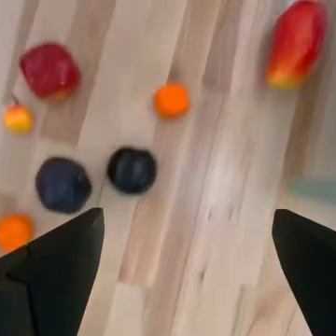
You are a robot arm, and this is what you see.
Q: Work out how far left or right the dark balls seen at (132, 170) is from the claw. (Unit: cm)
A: 4.2 cm to the left
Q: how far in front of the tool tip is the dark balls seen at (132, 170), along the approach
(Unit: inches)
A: about 8.4 in
